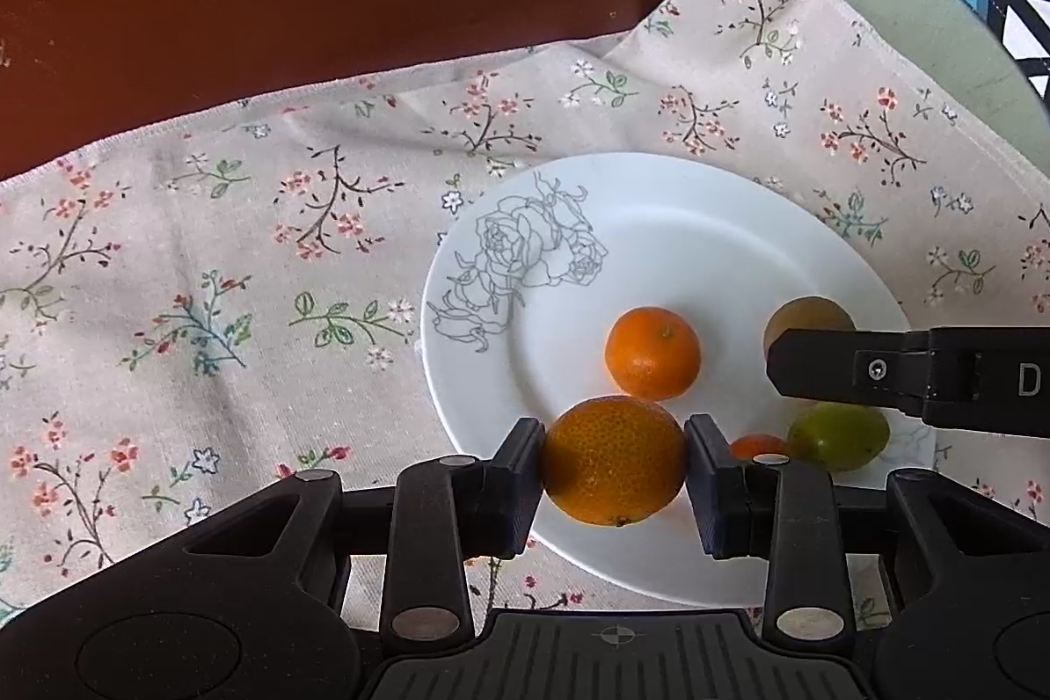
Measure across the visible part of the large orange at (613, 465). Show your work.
Actual size ≈ 2.9 cm
Edges: (613, 396), (613, 525)
Size in pixels = 525 - 396 = 129 px
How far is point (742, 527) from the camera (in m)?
0.103
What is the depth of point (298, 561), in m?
0.068
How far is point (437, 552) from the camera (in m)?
0.076
